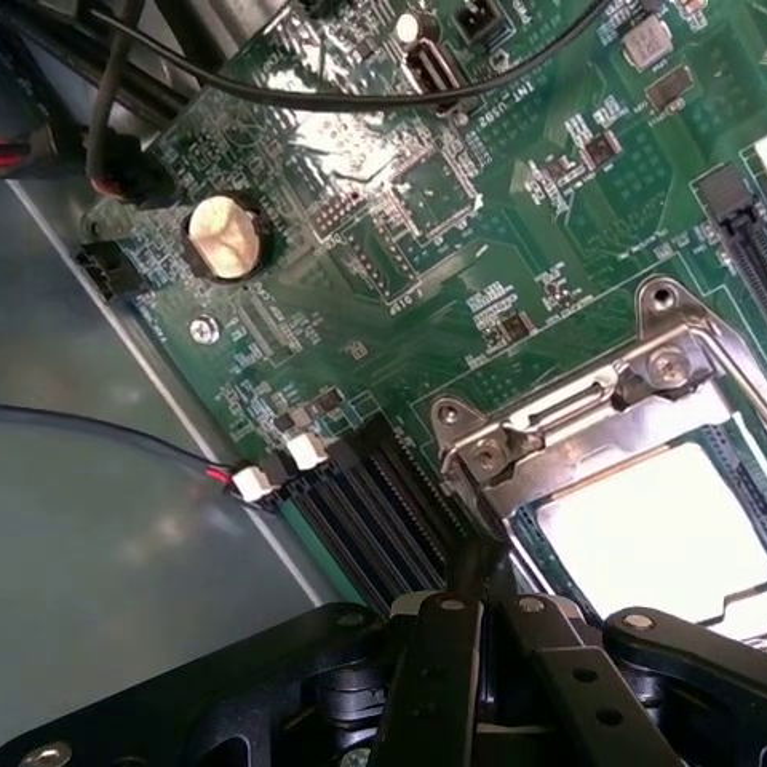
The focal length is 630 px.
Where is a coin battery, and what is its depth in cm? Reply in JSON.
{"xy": [224, 235], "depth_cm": 15.4}
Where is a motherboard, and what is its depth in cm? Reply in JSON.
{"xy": [446, 208], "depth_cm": 14.1}
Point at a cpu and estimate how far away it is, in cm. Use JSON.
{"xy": [654, 528], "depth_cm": 14.4}
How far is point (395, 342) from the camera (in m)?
0.16
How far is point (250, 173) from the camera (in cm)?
15.2
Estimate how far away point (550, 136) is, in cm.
13.0
